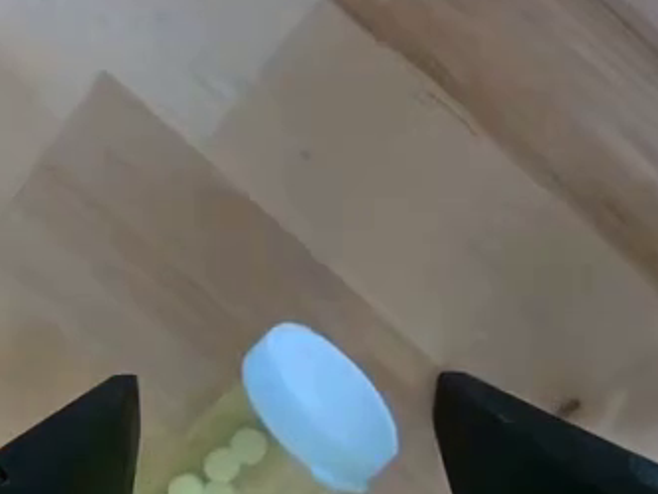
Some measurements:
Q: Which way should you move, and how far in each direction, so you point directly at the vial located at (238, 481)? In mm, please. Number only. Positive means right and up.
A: -11, -17
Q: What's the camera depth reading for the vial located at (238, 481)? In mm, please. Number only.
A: 116
